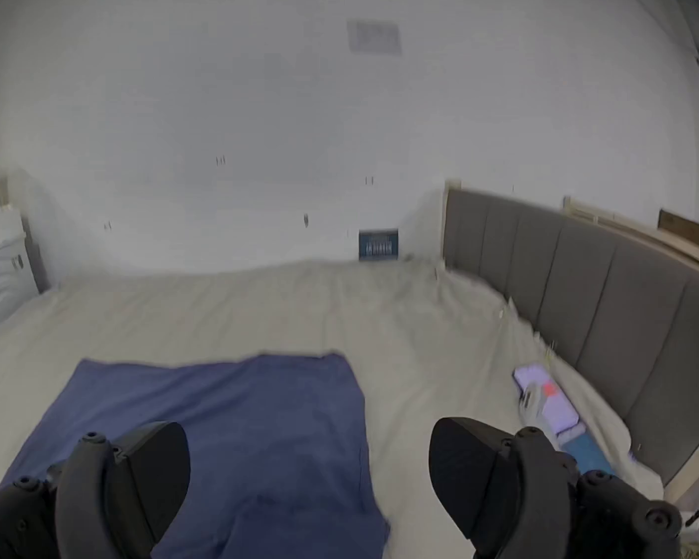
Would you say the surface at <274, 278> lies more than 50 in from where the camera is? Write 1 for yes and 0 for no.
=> 0
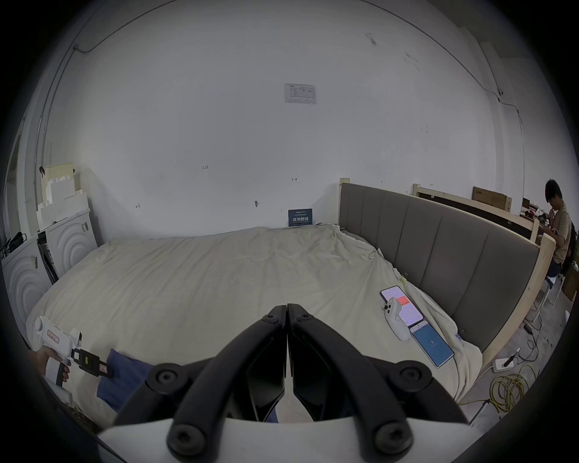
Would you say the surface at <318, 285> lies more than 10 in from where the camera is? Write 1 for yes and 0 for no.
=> 1
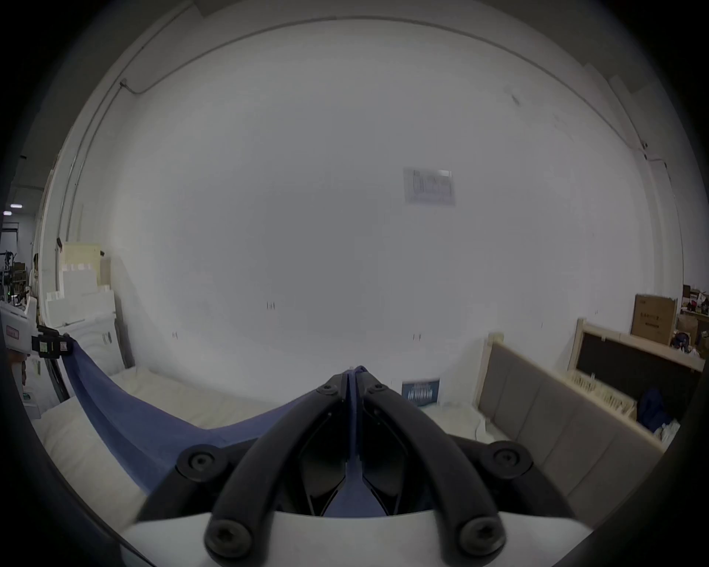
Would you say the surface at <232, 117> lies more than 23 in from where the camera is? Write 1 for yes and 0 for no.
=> 1
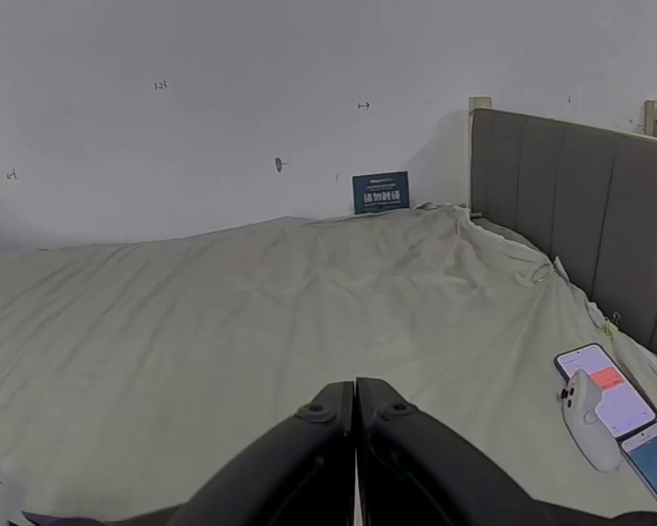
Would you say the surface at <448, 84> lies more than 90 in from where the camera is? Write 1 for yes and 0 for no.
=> 0
